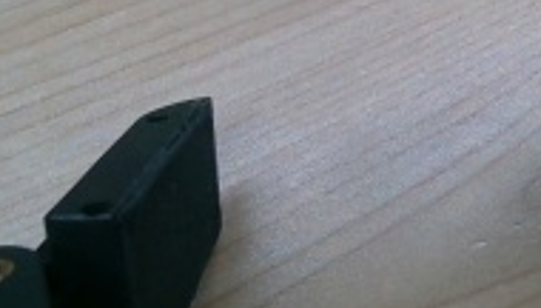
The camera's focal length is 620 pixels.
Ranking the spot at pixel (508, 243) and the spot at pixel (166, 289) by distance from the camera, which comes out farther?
The spot at pixel (508, 243) is further away.

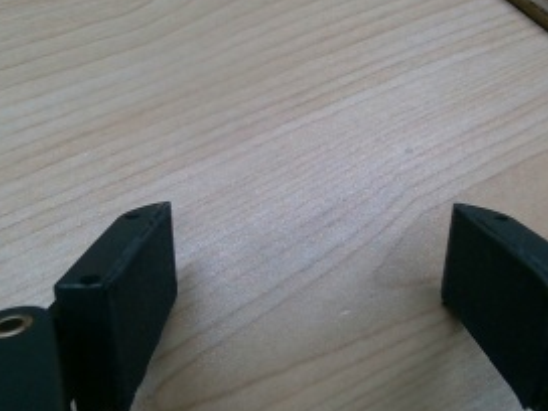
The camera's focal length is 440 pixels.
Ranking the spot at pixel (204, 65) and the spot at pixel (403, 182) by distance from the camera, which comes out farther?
The spot at pixel (204, 65) is further away.

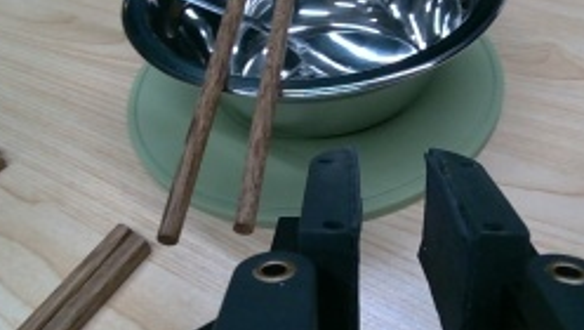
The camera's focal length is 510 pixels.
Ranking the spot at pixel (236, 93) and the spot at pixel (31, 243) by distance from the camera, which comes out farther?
The spot at pixel (31, 243) is further away.

